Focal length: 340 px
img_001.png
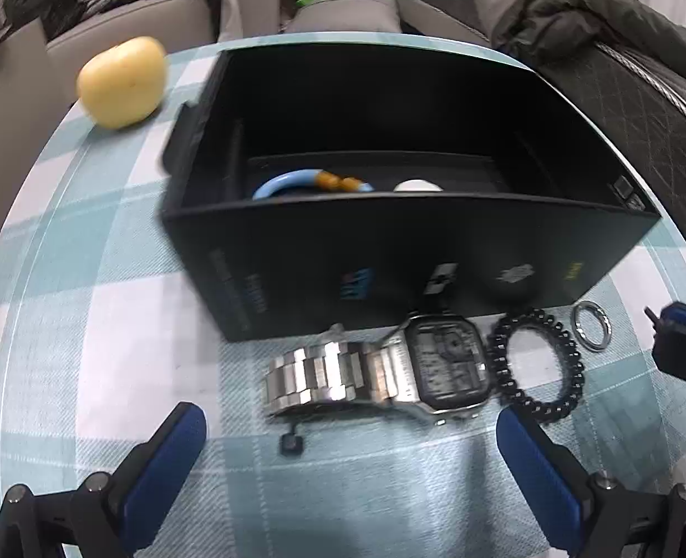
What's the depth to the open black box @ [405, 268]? 10 centimetres
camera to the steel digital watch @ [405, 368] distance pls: 11 centimetres
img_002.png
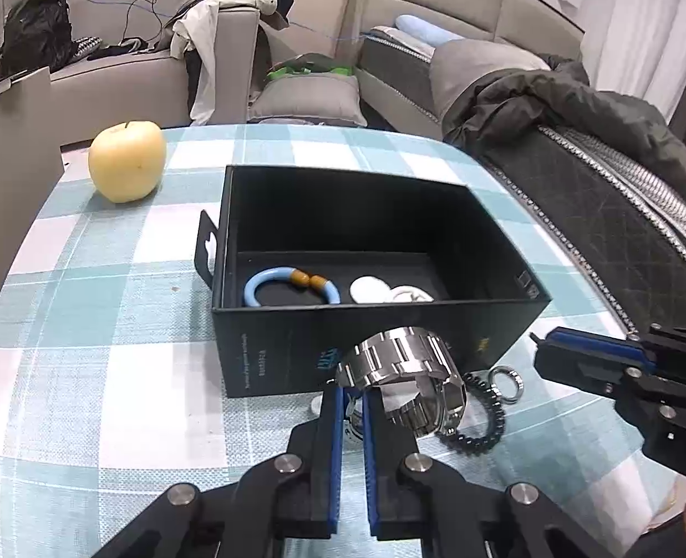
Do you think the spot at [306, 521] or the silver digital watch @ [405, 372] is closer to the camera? The spot at [306, 521]
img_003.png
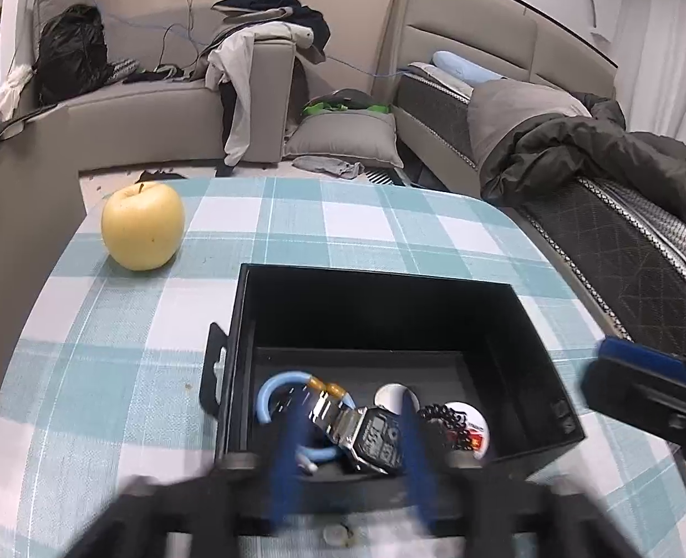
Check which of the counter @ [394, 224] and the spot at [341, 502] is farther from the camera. The counter @ [394, 224]
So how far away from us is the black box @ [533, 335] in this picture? 18 centimetres
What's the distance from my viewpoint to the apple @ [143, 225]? 23 centimetres
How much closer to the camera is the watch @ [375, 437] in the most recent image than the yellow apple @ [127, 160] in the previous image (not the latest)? 6 centimetres
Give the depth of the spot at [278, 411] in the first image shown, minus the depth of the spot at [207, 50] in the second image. -79 centimetres
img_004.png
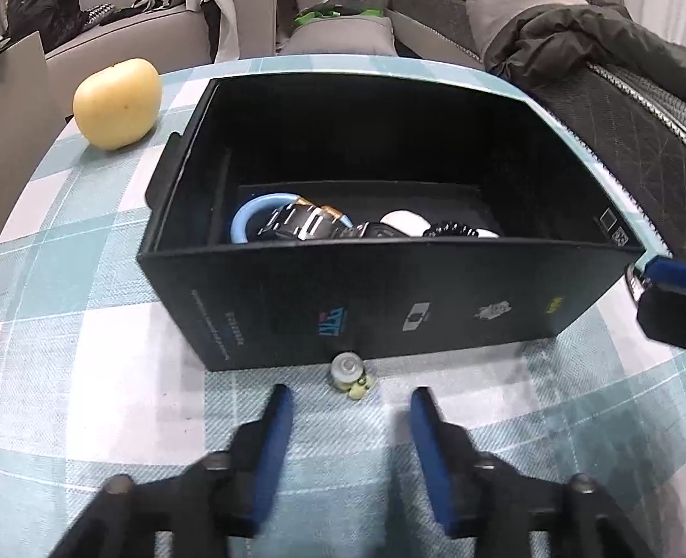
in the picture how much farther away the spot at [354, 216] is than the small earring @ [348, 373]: 6 centimetres
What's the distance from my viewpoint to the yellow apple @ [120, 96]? 18 centimetres
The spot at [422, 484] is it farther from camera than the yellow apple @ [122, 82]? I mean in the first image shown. No
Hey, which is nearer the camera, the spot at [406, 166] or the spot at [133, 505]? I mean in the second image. The spot at [133, 505]
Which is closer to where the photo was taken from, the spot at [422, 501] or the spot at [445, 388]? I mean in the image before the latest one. The spot at [422, 501]
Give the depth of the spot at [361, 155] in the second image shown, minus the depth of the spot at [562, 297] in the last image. 30 centimetres
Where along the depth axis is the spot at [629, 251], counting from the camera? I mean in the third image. 48 centimetres
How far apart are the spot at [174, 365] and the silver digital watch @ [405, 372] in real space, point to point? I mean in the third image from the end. 13 centimetres
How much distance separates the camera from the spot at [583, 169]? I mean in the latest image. 13 centimetres
